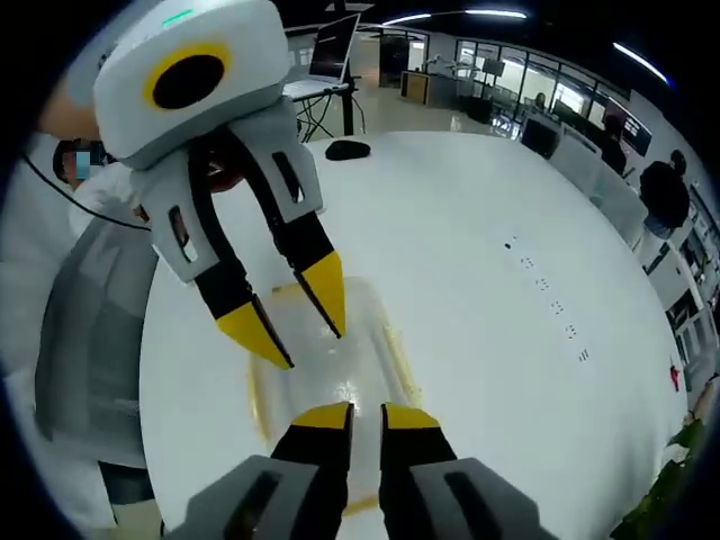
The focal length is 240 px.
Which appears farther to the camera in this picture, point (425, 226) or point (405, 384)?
point (425, 226)

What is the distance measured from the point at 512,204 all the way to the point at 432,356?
0.38m

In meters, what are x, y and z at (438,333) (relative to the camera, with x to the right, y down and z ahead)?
(0.084, 0.051, 0.248)

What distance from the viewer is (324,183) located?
41.4 cm

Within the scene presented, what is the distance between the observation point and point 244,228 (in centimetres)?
35.0

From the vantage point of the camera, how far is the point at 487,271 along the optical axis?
0.29m

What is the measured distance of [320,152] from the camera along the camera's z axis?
0.50m

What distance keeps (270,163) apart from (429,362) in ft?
0.73

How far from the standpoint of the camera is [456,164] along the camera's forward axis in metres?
0.47

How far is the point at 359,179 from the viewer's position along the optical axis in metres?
0.42

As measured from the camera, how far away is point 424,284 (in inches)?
11.19

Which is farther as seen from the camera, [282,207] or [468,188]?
[468,188]

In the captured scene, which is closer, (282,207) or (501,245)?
(282,207)

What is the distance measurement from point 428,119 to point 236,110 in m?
3.95

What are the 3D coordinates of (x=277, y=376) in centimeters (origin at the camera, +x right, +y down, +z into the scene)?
(-8.7, 9.2, 22.2)

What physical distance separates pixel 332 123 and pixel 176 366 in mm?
2872

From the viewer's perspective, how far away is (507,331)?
0.25 metres

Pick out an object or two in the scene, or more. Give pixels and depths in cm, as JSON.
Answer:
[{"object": "container", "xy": [326, 360], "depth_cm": 23.3}]
